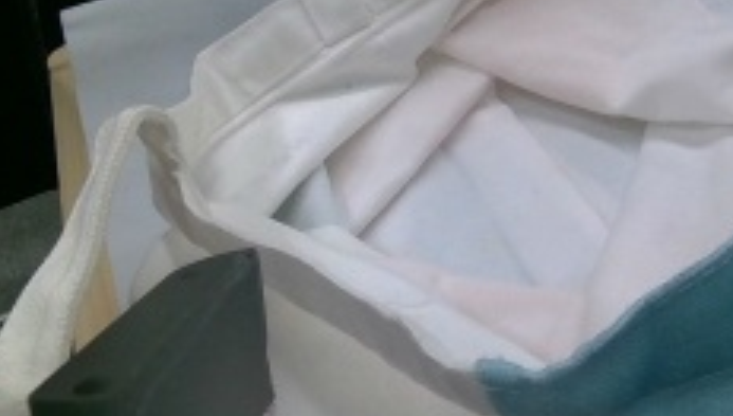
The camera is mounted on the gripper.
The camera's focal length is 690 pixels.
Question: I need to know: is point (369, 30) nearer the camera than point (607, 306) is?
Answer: No

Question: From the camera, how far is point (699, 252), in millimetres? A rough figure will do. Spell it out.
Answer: One hundred ninety-five millimetres

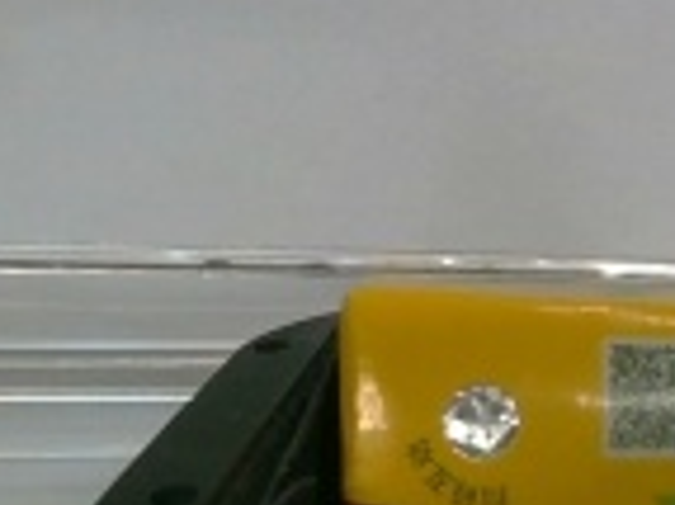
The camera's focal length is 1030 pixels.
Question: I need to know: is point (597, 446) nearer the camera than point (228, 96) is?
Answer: Yes

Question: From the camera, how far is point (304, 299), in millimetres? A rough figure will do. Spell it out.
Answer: One hundred ninety-five millimetres

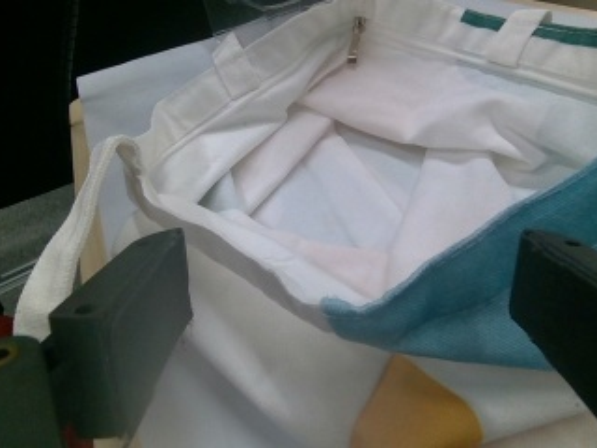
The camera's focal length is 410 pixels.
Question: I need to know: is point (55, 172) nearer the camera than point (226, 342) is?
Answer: No

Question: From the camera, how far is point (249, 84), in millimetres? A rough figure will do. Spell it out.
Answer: Two hundred ninety-one millimetres

